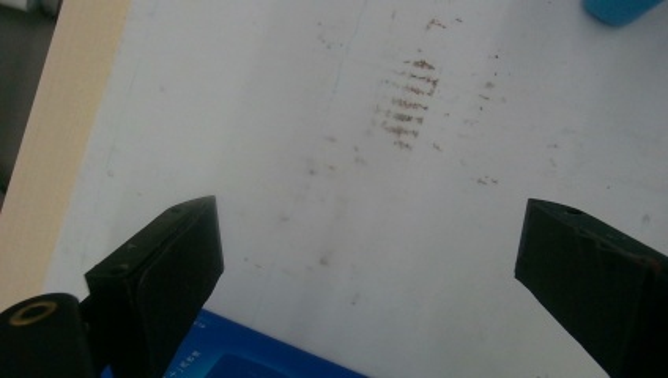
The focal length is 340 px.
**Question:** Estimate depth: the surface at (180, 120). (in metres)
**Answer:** Depth: 0.303 metres.

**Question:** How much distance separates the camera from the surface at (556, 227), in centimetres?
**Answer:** I'd say 7.6 centimetres.

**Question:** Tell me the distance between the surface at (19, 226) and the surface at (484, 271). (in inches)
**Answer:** It comes to 17.5 inches.

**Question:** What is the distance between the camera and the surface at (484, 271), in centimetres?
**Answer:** Around 27.5 centimetres.

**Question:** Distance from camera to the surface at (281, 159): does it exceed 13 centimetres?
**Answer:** Yes

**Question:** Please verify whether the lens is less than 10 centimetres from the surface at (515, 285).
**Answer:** No

